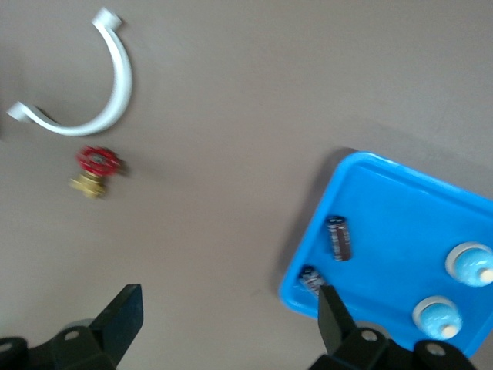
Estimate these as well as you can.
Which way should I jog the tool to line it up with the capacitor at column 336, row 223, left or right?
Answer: right
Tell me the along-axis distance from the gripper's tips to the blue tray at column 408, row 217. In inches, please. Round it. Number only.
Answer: 11
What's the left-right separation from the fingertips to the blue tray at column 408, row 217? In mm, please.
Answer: right 249
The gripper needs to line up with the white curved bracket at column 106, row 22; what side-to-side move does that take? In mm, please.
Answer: left 169
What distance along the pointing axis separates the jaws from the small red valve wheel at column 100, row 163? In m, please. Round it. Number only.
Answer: 0.25
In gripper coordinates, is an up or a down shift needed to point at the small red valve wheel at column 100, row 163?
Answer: up
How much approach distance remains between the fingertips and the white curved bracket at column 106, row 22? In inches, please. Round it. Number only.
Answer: 9
